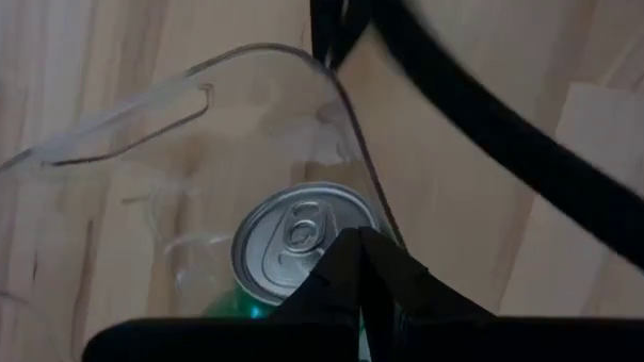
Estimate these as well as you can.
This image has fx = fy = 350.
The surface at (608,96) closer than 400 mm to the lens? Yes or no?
Yes

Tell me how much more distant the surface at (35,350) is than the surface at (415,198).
The gap is 43 mm.

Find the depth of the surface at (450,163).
About 207 mm from the camera.

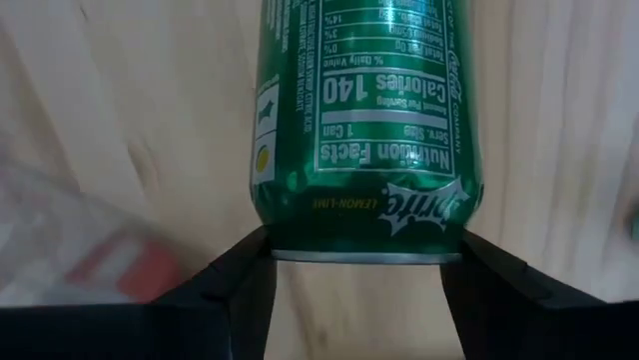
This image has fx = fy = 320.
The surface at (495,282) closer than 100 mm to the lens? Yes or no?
Yes

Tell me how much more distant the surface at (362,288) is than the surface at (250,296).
The gap is 194 mm.

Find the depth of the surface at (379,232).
About 73 mm from the camera.

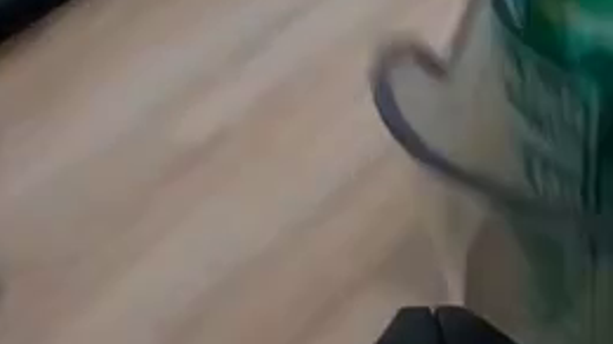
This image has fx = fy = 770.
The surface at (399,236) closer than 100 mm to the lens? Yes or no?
No

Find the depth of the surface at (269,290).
About 221 mm from the camera.

